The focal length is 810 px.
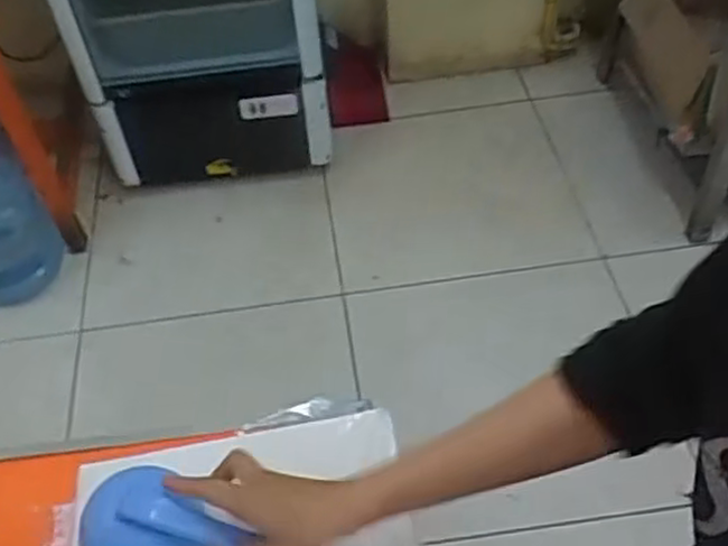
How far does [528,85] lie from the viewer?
7.709 feet

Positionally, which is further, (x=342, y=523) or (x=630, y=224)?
(x=630, y=224)

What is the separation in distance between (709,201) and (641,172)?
0.885 ft

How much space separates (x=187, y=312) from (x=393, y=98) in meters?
0.887

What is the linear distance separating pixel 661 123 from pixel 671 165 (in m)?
0.125

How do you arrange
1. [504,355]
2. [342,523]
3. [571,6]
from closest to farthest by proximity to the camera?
1. [342,523]
2. [504,355]
3. [571,6]

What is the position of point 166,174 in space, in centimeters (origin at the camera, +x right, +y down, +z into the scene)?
(-50.3, -25.1, 203.9)

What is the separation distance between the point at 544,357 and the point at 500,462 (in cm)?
139.4

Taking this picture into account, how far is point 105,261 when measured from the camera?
6.199 feet

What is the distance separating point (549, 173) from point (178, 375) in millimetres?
1047

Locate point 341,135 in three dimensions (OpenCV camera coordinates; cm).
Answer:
(-6.1, -36.5, 214.1)

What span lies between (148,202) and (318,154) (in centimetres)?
44.8

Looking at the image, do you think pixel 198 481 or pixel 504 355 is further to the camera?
pixel 504 355

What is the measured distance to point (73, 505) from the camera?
0.664 meters

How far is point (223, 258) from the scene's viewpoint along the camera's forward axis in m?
1.873

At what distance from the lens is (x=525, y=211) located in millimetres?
1987

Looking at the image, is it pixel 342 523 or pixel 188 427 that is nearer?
pixel 342 523

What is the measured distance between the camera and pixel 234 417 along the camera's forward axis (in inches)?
79.91

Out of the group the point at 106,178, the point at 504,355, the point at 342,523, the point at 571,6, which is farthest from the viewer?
the point at 571,6

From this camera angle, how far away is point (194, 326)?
72.85 inches

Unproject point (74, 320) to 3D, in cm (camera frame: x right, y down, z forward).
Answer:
(-66.5, 10.8, 183.2)

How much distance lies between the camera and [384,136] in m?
2.178

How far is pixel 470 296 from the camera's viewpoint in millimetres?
1853
